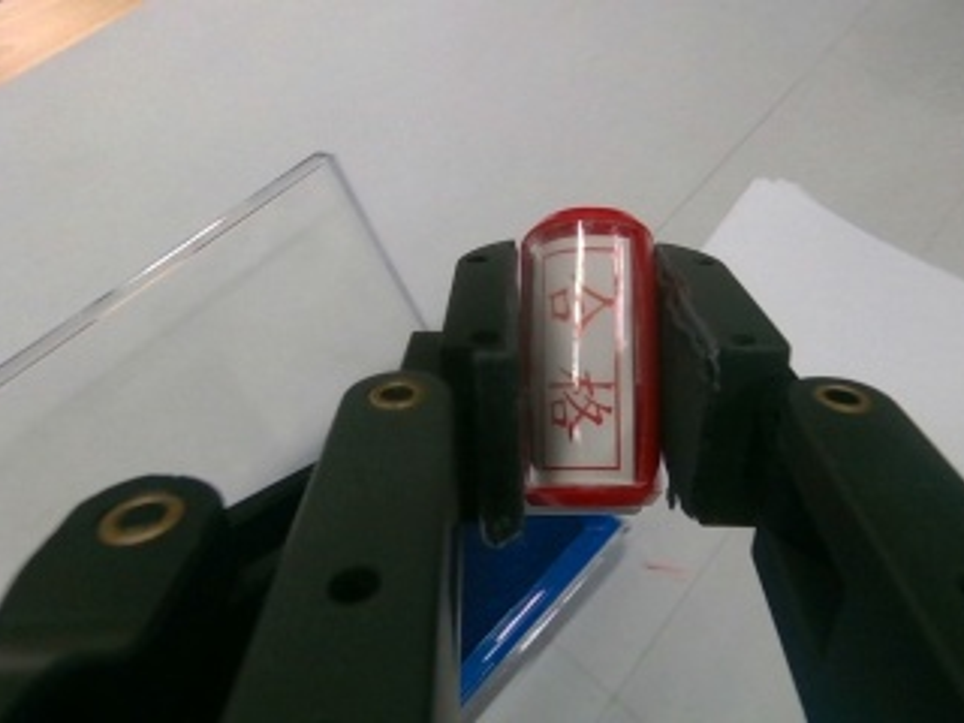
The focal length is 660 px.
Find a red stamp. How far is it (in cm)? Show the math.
Location: (588, 363)
Edges: (588, 209), (588, 510)
Size in the image = 510 - 209 = 301 px
Actual size ≈ 4.8 cm
Depth = focal length * actual size / size in the image = 660 * 4.8 / 301 = 10.5 cm
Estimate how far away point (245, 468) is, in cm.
22.7
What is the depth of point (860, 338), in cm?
25.1
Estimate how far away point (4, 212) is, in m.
0.280
